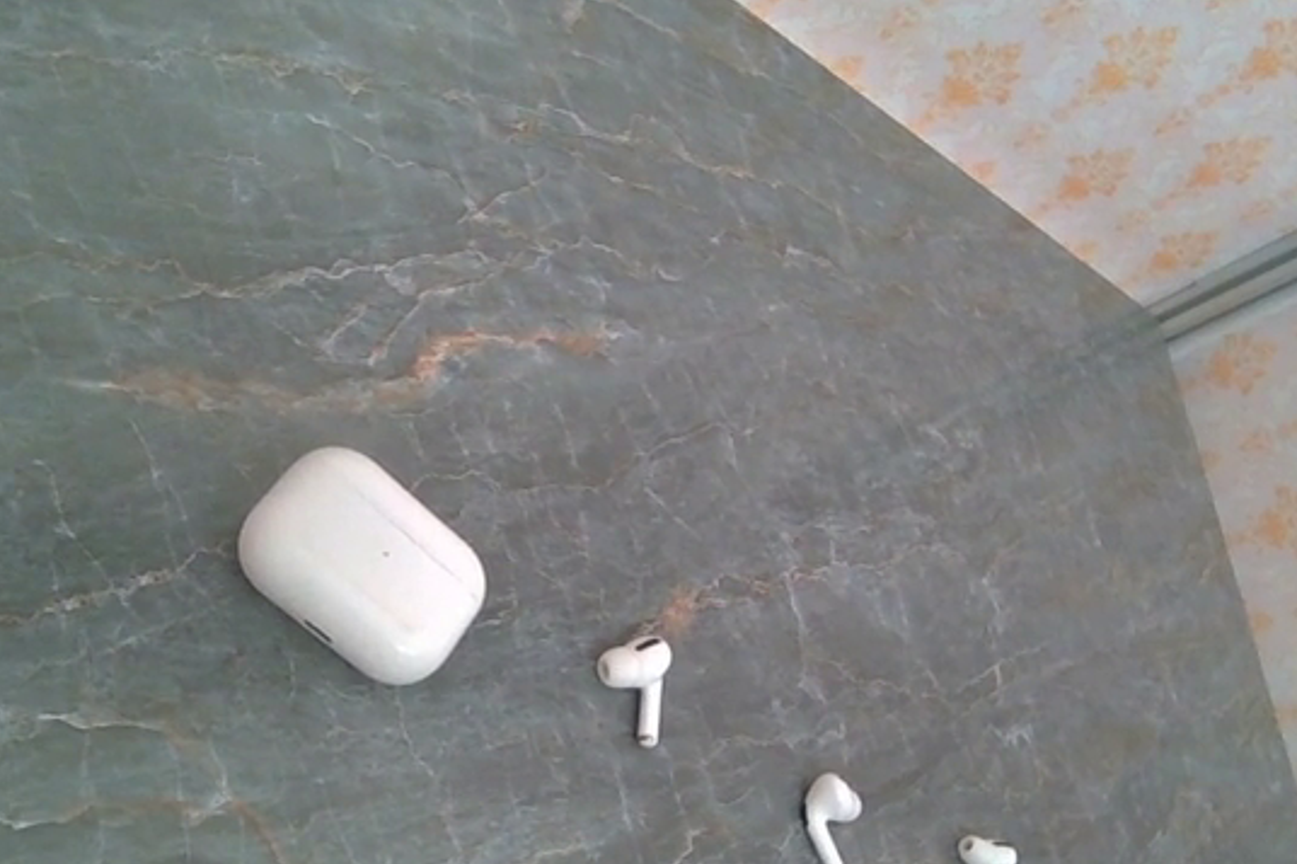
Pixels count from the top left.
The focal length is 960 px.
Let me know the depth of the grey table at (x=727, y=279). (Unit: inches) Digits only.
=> 15.8
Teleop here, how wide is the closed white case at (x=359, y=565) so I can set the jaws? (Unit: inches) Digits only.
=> 2.3
